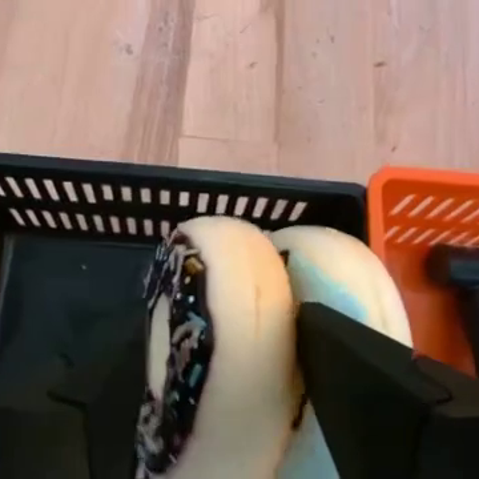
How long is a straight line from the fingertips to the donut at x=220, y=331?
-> 17 mm.
